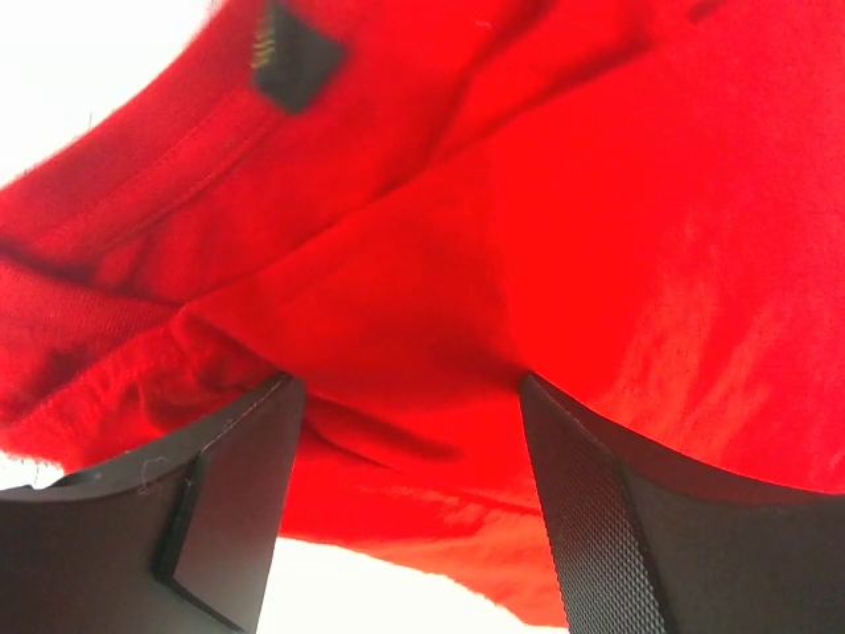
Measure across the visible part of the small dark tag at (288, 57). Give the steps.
True size ~ 1.6 cm
Opposite edges: (264, 93), (309, 26)
Apparent size = sqrt((309 - 264)**2 + (93 - 26)**2) = 81 px
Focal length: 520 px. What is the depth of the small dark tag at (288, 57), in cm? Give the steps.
Distance from the camera = focal length * true size / apparent size = 520 * 1.6 / 81 = 10.3 cm
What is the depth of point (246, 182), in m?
0.114
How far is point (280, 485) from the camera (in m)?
0.128
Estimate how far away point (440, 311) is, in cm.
13.0
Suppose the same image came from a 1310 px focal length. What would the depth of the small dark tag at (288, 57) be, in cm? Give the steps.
Distance from the camera = focal length * true size / apparent size = 1310 * 1.6 / 81 = 25.9 cm
